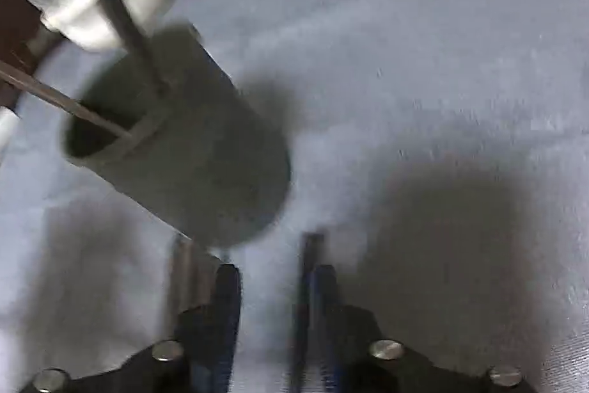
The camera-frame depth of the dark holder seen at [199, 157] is 15.7 centimeters.
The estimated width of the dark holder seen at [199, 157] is 6.7 centimeters.
